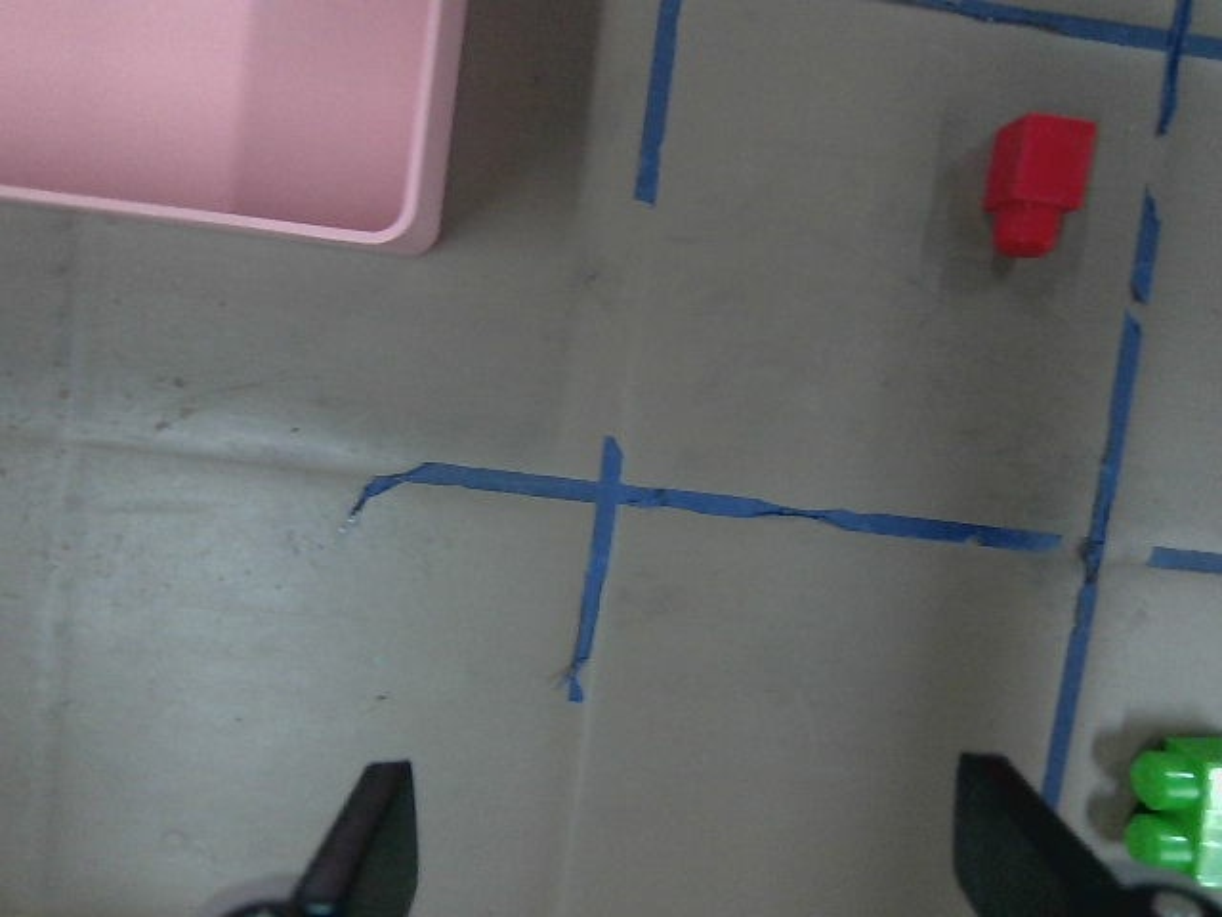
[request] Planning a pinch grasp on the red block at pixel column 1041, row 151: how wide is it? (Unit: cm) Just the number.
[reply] 4.0
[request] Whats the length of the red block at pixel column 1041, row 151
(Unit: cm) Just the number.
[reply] 5.9
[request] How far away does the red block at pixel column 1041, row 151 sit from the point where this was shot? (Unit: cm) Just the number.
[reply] 37.9
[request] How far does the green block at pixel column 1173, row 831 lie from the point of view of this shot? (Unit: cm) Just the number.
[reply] 41.8
